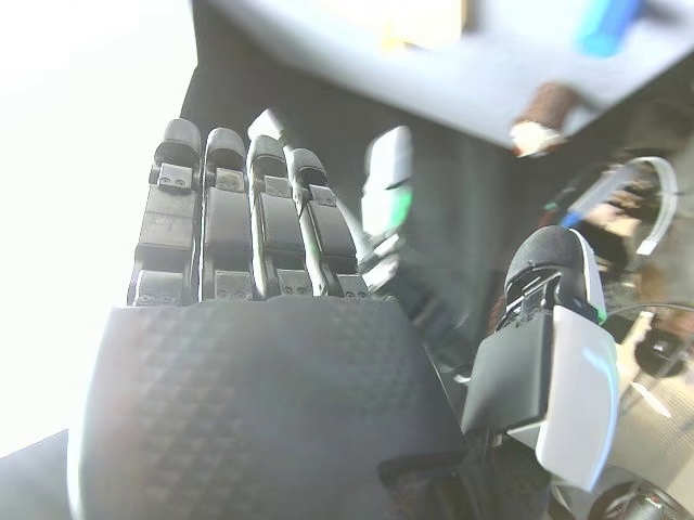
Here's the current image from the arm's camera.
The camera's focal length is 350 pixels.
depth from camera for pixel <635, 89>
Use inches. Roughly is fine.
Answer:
13 in
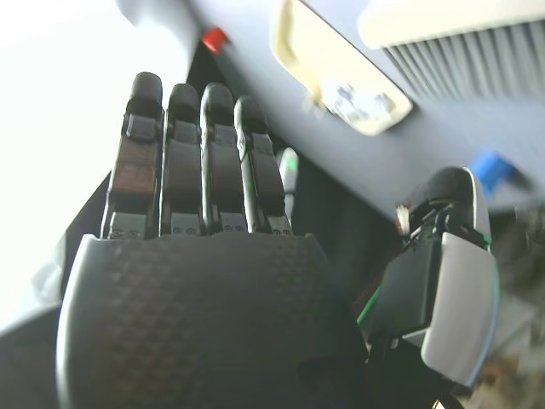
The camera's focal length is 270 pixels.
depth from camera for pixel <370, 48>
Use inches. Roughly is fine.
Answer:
11 in
